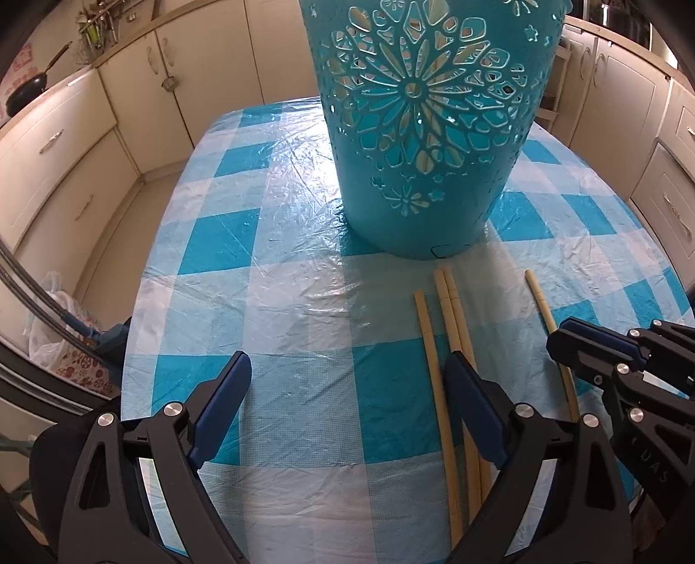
Depth reading at the spot at (300, 428) (cm)? Roughly is fine.
10 cm.
The spot at (314, 321) or the spot at (241, 482), which one's closer?
The spot at (241, 482).
What's the camera's distance to the spot at (565, 218) (cm)? Roughly is fine.
17 cm.
what is distance of the spot at (437, 491) to the camera
Use cm. Roughly is fine.
8 cm.
How far into the scene is the spot at (186, 77), counting from the camera (cm)? Roughly is fine.
66 cm.
I want to know how far the spot at (309, 163) is from the camera. Use cm. Roughly is fine.
22 cm.
